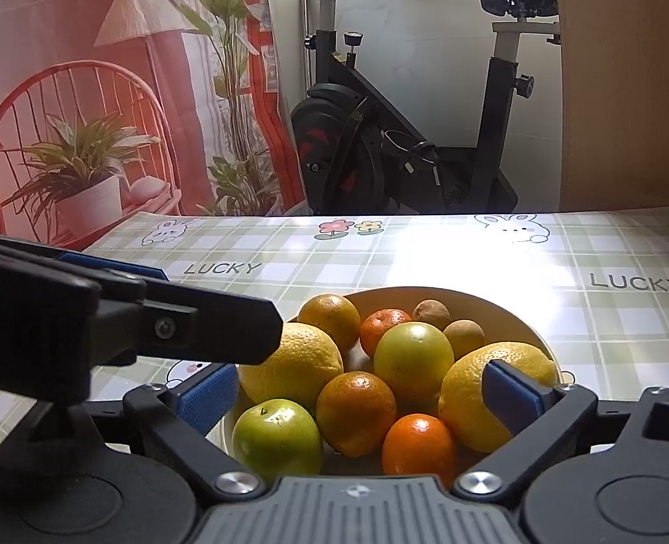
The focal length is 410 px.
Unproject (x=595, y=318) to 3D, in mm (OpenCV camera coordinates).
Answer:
(193, 36, 264)

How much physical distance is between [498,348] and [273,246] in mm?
315

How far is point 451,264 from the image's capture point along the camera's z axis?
14.45 inches

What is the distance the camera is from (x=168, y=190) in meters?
0.819

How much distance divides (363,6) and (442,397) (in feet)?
4.688

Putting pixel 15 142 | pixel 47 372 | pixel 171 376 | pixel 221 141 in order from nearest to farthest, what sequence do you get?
pixel 47 372 → pixel 171 376 → pixel 15 142 → pixel 221 141

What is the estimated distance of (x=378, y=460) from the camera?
0.673 ft

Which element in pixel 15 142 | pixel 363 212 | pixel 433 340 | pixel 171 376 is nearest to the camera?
pixel 433 340

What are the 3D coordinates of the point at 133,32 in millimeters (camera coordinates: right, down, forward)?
(-417, -479, 668)

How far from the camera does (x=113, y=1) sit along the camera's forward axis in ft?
2.008

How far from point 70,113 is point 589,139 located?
0.857 metres

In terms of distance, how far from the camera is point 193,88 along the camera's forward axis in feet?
2.758

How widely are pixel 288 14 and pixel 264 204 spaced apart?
78.4 cm

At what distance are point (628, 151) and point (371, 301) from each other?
1.363 feet

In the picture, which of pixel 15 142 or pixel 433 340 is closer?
pixel 433 340

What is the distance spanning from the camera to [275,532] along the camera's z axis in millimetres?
46

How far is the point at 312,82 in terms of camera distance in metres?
1.487

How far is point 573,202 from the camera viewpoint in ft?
1.711

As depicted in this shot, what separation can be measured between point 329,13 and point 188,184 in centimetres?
65.9

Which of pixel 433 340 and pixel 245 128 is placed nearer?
pixel 433 340

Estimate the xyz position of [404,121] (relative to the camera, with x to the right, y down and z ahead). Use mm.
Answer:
(188, -409, 1067)

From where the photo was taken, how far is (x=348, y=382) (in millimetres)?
203

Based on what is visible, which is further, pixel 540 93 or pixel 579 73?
pixel 540 93
